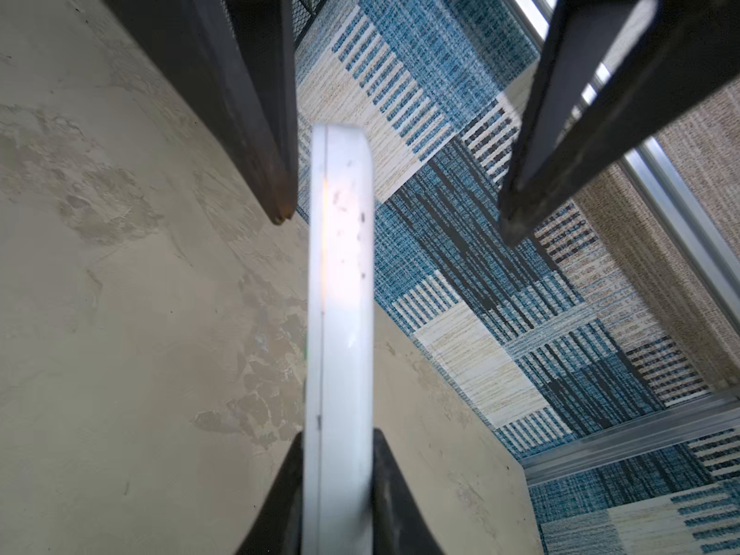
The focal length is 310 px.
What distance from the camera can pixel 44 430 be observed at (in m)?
0.154

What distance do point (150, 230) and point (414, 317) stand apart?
17.61 inches

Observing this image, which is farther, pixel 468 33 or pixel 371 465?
pixel 468 33

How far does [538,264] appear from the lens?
0.525 metres

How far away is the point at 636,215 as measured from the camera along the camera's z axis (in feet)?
1.552

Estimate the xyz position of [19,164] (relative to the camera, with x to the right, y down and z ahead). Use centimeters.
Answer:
(-26.8, -8.1, 21.1)

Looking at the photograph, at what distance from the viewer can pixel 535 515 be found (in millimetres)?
616

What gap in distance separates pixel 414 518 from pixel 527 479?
2.397ft

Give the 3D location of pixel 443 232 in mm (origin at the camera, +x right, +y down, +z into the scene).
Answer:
(117, -70, 528)

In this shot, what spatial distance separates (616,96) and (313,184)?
63 millimetres

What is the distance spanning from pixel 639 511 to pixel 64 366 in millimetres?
749

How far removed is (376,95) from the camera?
1.521ft

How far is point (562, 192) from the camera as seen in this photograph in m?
0.083

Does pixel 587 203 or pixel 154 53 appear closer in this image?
pixel 154 53

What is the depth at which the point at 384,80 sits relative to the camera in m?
0.454

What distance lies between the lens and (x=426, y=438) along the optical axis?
0.439 meters

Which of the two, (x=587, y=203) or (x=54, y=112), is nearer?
(x=54, y=112)

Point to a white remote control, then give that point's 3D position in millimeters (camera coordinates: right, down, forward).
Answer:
(340, 269), at (-7, -2, 74)
